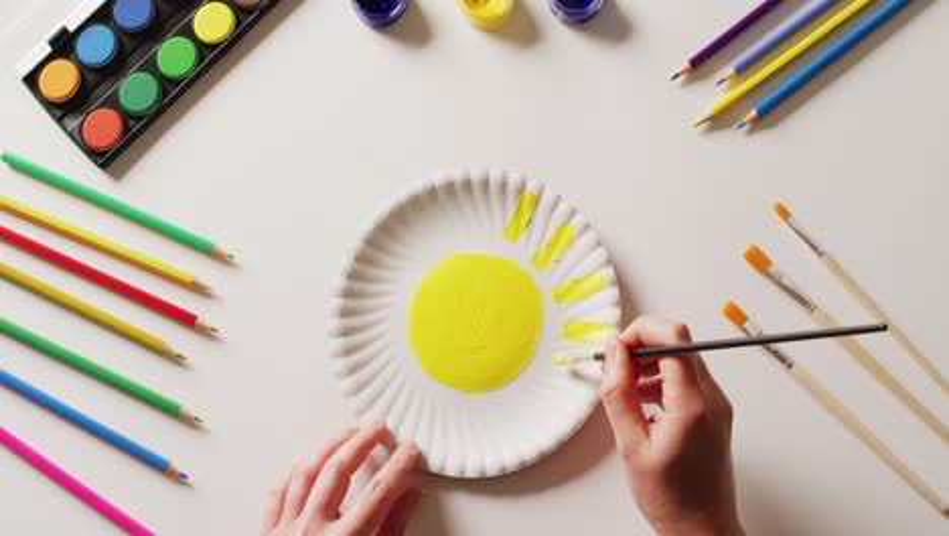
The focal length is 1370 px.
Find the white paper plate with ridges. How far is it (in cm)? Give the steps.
Location: (428, 378)
Endpoints: (441, 472), (505, 175)
Size in pixels = √((505 − 441)² + (472 − 175)²) = 304 px
True size ≈ 20.5 cm
Distance from the camera = focal length × true size / size in pixels = 1370 × 20.5 / 304 = 92.4 cm
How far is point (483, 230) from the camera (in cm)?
93.9
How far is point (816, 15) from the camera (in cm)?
94.1
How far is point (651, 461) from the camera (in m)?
0.845
